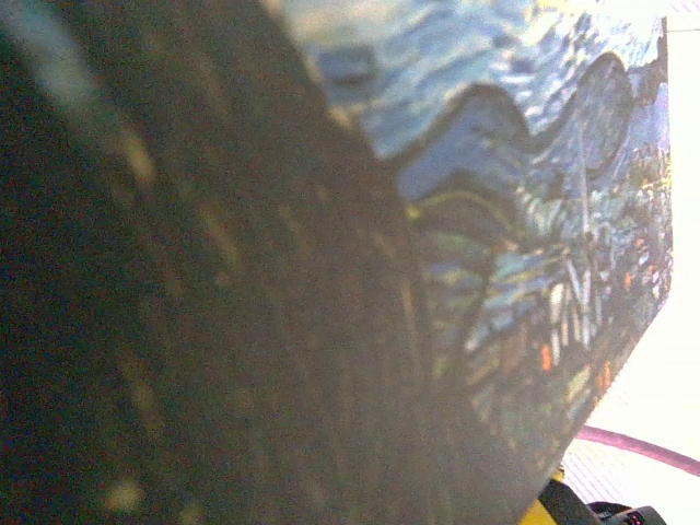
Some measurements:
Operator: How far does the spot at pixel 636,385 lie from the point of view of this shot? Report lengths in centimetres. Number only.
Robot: 53.7
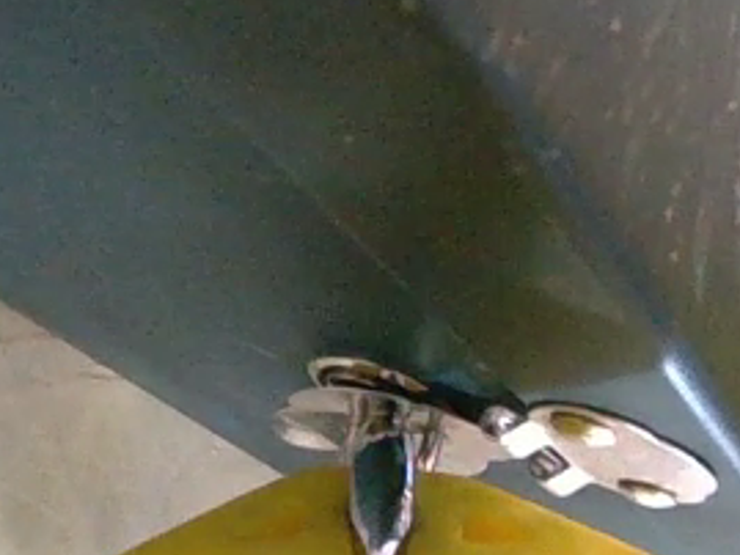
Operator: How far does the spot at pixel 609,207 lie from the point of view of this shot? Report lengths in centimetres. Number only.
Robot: 6.2
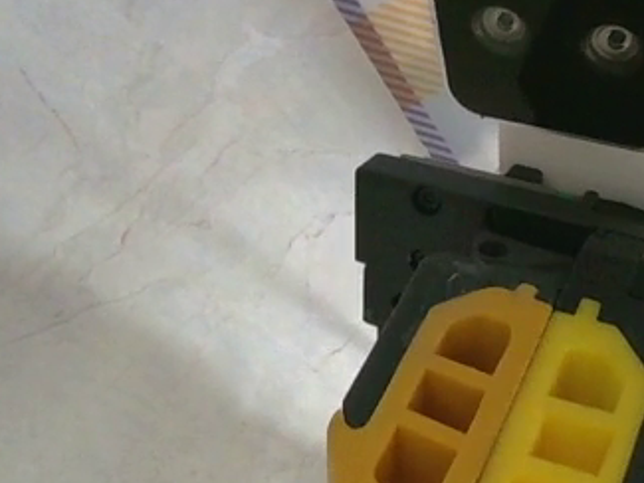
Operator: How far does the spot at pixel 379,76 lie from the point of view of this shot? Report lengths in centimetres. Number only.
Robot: 62.1
